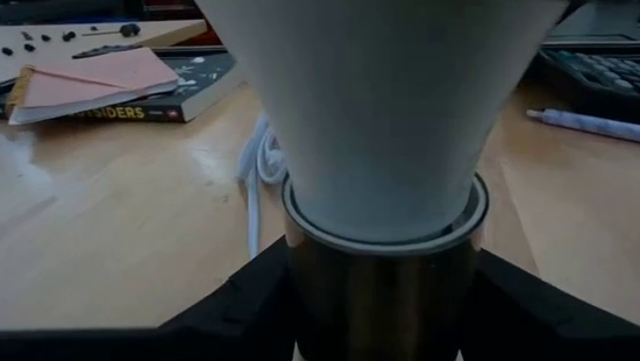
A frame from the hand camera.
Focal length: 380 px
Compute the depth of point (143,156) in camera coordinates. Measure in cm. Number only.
26.8

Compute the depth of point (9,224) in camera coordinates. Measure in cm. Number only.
20.8

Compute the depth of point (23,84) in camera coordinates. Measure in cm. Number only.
35.3

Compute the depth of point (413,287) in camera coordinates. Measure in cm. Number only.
6.6

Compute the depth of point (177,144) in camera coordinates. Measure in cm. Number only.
28.2

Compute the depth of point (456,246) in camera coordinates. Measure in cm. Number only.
6.4

